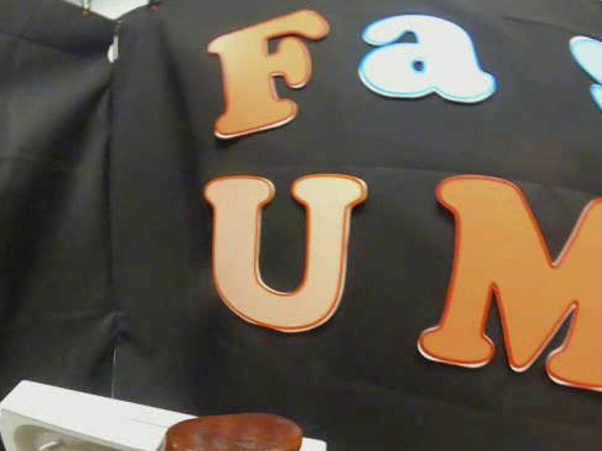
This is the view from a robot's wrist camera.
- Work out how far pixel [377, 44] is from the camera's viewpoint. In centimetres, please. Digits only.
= 63.9
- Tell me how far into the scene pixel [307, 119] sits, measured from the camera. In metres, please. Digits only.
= 0.692
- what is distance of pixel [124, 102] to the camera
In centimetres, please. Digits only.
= 92.8
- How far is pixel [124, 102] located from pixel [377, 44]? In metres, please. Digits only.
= 0.660
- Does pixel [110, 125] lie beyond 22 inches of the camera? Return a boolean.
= true
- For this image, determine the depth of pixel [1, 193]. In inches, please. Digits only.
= 24.8
